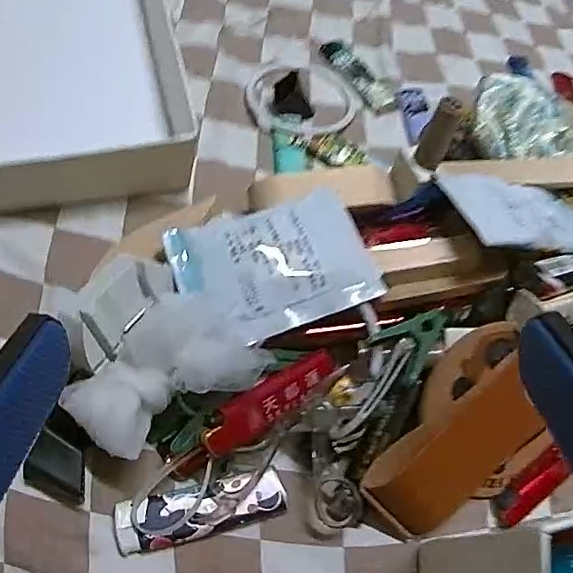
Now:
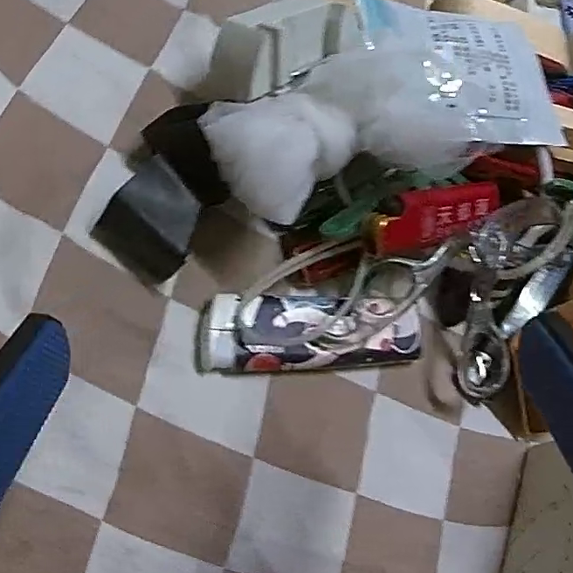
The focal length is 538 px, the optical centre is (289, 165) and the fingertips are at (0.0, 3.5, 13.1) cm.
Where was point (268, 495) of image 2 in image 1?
out of view
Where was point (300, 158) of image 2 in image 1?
[128, 412]
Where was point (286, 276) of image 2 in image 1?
[168, 475]
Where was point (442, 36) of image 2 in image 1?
[238, 248]
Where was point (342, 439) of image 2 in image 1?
out of view
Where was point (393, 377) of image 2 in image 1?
[272, 526]
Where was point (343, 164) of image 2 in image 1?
[168, 400]
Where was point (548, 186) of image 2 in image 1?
[373, 339]
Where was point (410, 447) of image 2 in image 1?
[301, 572]
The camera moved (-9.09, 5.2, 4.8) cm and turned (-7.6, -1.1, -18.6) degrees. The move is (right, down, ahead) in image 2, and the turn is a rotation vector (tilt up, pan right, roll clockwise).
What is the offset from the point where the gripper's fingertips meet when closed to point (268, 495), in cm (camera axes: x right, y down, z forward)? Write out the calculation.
Same point in image 1: out of view, so can't triangulate
Depth ≈ 14.7 cm
Right of the camera ≈ -0.7 cm
Down from the camera ≈ 10.5 cm
Offset = (right, down, depth) - fingertips = (-0.7, 10.5, 14.7) - (0.0, 3.5, 13.1) = (-0.7, 7.0, 1.6) cm
Would the fingertips close on that exact spot? no
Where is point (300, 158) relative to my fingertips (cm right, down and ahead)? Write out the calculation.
Same point in image 1: (128, 412)
Lens distortion: too large to triangulate
Depth ≈ 16.1 cm
Right of the camera = (x - centre x) * depth / focal length = (300 - 289) * 16.1 / 538 = 0.3 cm
Down from the camera = (y - centre y) * depth / focal length = (158 - 165) * 16.1 / 538 = -0.2 cm
Offset = (right, down, depth) - fingertips = (0.3, -0.2, 16.1) - (0.0, 3.5, 13.1) = (0.3, -3.7, 3.0) cm
Would the fingertips close on that exact spot? no
